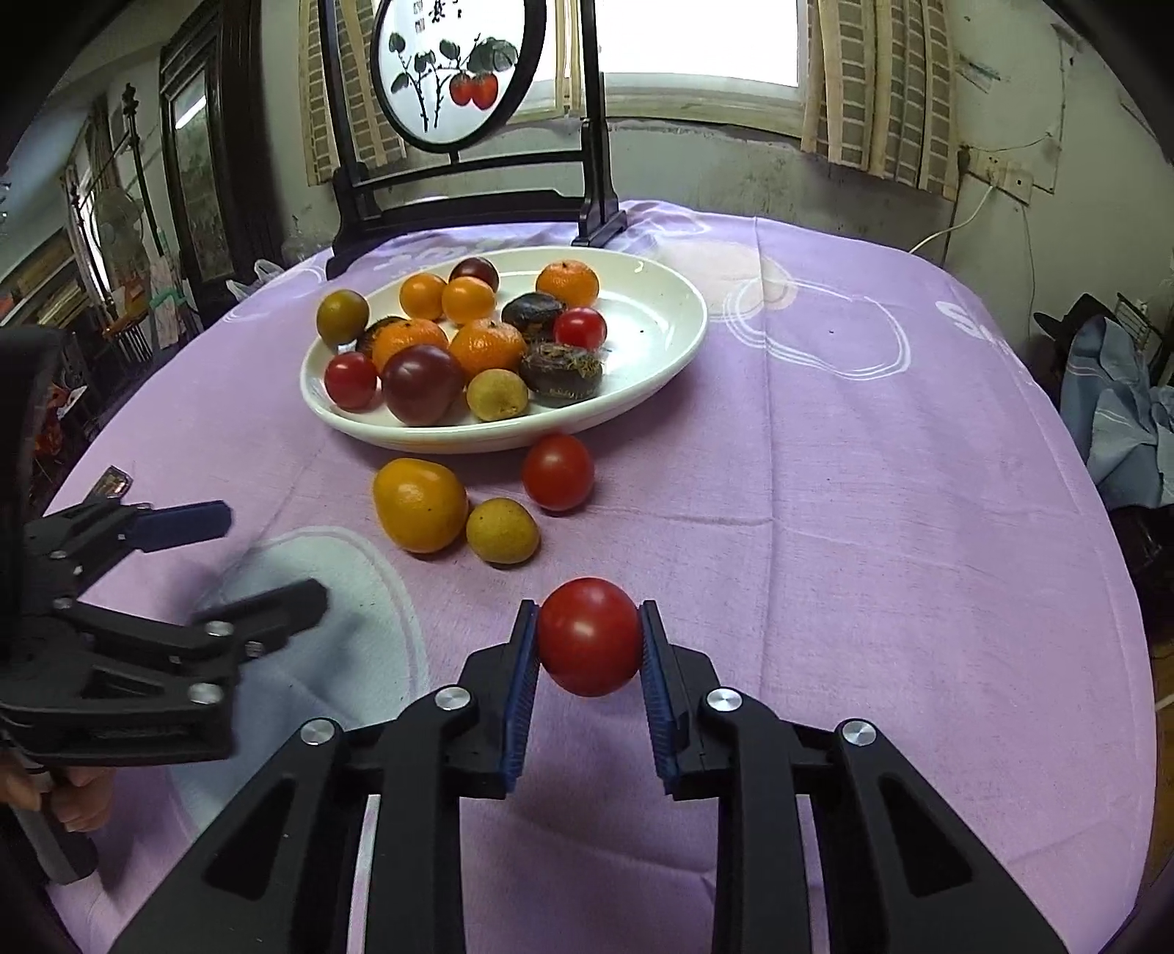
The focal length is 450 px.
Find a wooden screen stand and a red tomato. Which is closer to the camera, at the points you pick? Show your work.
Wooden screen stand: pixel (470, 198), depth ~ 43.4 cm
Red tomato: pixel (558, 472), depth ~ 18.0 cm
Comparison: 18.0 < 43.4
Answer: red tomato
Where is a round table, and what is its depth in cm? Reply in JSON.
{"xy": [918, 514], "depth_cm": 17.5}
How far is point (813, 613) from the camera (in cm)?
15.3
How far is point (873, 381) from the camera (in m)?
0.238
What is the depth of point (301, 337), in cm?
33.8
